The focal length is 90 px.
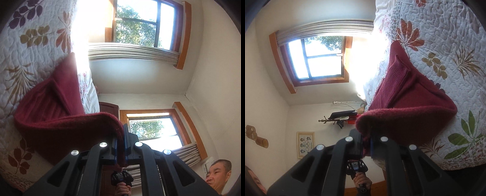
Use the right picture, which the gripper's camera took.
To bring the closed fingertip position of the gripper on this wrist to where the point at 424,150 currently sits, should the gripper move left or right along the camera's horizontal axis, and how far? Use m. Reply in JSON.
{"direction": "right", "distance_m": 0.165}

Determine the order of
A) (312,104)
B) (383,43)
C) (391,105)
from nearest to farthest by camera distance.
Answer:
(391,105), (383,43), (312,104)

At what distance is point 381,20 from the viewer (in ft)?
2.272

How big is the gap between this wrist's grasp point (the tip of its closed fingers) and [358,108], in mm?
3158

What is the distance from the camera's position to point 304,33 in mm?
1111

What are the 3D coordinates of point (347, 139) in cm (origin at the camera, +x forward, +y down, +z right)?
(8.1, 3.9, -1.8)

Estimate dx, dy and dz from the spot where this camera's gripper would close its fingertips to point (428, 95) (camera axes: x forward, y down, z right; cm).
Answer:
(7.1, -4.5, 16.1)

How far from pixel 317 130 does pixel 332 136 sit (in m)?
0.517

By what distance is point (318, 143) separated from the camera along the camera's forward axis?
2.253 meters

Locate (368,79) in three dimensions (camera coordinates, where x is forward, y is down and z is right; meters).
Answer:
(1.470, -0.301, 0.040)

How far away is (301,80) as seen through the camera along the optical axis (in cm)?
224.8

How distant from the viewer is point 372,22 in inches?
50.17

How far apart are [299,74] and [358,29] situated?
2045 millimetres

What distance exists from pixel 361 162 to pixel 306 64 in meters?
2.478

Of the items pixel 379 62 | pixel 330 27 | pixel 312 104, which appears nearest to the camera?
pixel 379 62

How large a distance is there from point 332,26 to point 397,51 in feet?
5.274

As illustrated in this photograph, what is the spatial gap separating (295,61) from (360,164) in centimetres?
263.9

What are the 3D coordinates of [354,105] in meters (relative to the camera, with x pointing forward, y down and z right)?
(3.256, 0.250, -0.408)

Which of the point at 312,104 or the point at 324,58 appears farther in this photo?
the point at 312,104

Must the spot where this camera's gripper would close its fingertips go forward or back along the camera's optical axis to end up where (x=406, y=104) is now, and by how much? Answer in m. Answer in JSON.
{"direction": "forward", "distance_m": 0.134}

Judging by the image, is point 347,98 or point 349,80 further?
point 347,98

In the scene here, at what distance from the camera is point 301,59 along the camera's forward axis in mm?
1775

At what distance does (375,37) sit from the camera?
98.6 cm

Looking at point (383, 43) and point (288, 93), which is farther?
point (288, 93)

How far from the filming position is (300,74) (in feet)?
7.005

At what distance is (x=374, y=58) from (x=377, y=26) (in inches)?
17.82

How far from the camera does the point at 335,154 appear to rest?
60 millimetres
